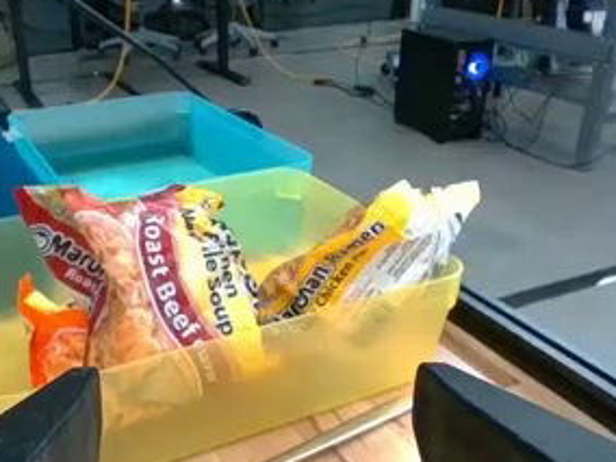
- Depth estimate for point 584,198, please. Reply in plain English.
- Maybe 289.7 cm.
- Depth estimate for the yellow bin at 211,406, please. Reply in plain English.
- Maybe 31.6 cm.
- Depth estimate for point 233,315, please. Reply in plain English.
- Maybe 31.4 cm.
